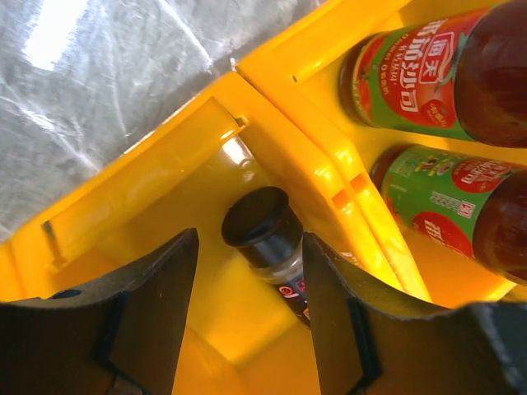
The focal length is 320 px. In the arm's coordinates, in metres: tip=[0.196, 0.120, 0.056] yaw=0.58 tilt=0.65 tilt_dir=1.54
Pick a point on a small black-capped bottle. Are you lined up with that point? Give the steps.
Small black-capped bottle: pixel (262, 226)
Going straight down, the gripper lands at: (237, 223)
Offset right in the image ≈ 0.008 m
Offset up in the image ≈ 0.002 m
Image right, in the arm's axes = (cos(yaw), sin(yaw)) = (cos(0.58), sin(0.58)) = (0.836, 0.548)
Image up, in the arm's axes = (-sin(yaw), cos(yaw)) = (-0.548, 0.836)
Move = offset right × image right + offset up × image up = 0.008 × (0.836, 0.548) + 0.002 × (-0.548, 0.836) = (0.006, 0.006) m
New position = tip + move = (0.196, 0.120) + (0.006, 0.006) = (0.202, 0.126) m
Distance to move = √(0.006² + 0.006²) = 0.008 m
Lined up (within 0.02 m)? 0.008 < 0.02, so yes
